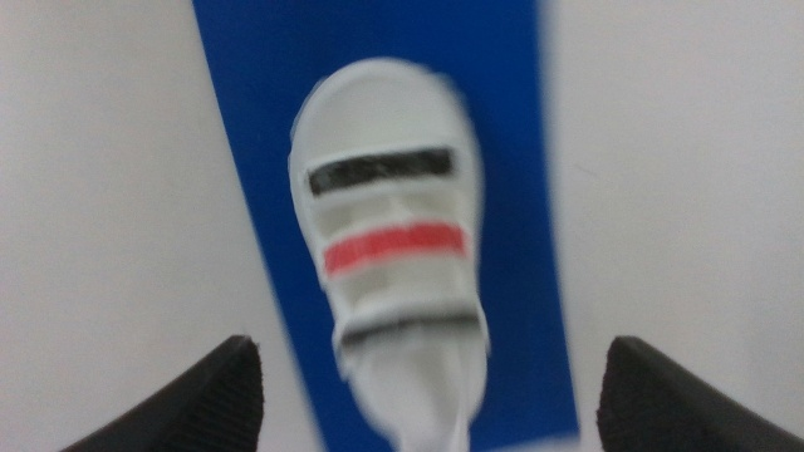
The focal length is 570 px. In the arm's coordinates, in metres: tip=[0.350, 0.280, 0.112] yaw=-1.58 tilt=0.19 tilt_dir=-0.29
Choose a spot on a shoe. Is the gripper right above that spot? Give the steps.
Shoe: at (392, 269)
Going straight down, the gripper lands at: (414, 298)
Gap right in the picture: about -0.006 m
Gap up in the picture: about 0.008 m
Picture right, in the arm's axes = (cos(yaw), sin(yaw)) = (cos(-1.58), sin(-1.58)) = (-0.009, -1.000)
Picture up, in the arm's axes = (-sin(yaw), cos(yaw)) = (1.000, -0.009)
Move = gap right * picture right + gap up * picture up = -0.006 * (-0.009, -1.000) + 0.008 * (1.000, -0.009) = (0.008, 0.006) m
Goal = tip + move = (0.350, 0.280) + (0.008, 0.006) = (0.358, 0.286) m
Distance to move = sqrt(0.008^2 + 0.006^2) = 0.010 m
Lined up (within 0.02 m)? 0.010 < 0.02, so yes
